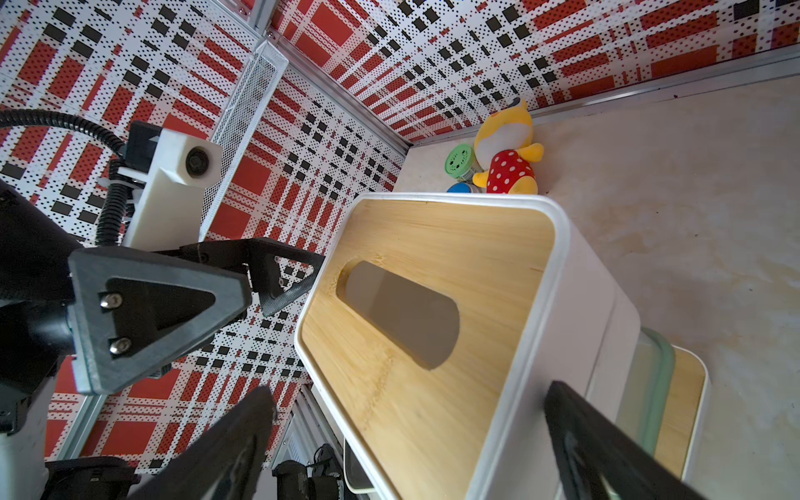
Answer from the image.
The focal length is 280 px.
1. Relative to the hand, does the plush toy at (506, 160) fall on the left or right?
Right, I think.
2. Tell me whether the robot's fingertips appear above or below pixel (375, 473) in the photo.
In the photo, the robot's fingertips are above pixel (375, 473).
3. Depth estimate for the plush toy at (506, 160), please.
46.2 cm from the camera.
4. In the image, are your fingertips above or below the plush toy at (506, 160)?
The fingertips appear below the plush toy at (506, 160) in the image.
